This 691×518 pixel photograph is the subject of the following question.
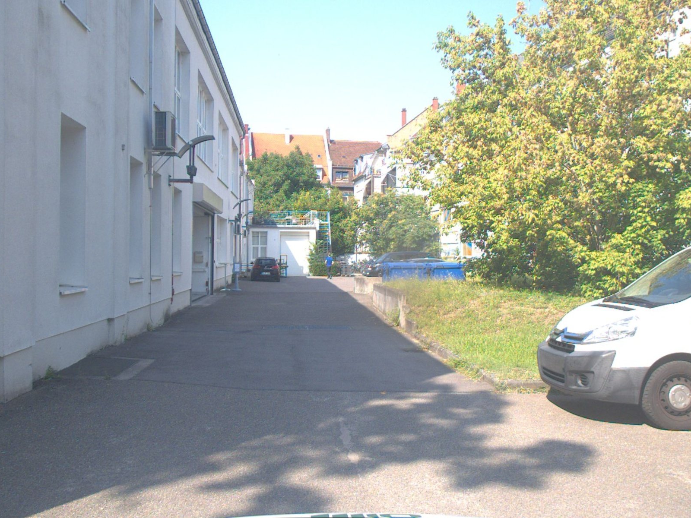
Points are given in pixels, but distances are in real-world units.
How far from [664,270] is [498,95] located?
391 inches

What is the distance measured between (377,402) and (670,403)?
2911 millimetres

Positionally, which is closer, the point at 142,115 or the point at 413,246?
the point at 142,115

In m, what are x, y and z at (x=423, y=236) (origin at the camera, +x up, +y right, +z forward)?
(1.88, 6.94, 62.45)

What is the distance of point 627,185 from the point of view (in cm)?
1687

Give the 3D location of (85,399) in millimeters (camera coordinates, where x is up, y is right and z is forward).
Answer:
(-1438, -2785, 7421)

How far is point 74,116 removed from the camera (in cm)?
956

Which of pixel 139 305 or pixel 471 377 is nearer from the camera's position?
pixel 471 377

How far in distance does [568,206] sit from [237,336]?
852cm

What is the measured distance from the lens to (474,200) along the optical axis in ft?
56.0

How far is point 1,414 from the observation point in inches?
264

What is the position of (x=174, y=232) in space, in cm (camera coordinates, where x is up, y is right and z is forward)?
(74, -493, 1999)

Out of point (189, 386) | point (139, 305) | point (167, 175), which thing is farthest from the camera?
point (167, 175)

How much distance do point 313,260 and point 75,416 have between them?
50.9m

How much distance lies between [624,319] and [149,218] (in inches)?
410

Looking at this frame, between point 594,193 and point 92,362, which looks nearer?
point 92,362

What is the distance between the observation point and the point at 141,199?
46.3 feet

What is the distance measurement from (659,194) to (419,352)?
21.7 feet

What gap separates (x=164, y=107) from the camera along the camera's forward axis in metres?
16.4

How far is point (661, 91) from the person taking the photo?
47.2 ft

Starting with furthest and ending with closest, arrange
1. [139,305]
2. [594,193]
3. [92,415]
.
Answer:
[594,193], [139,305], [92,415]

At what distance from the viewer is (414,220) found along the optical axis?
6233cm

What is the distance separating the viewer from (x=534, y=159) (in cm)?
1709
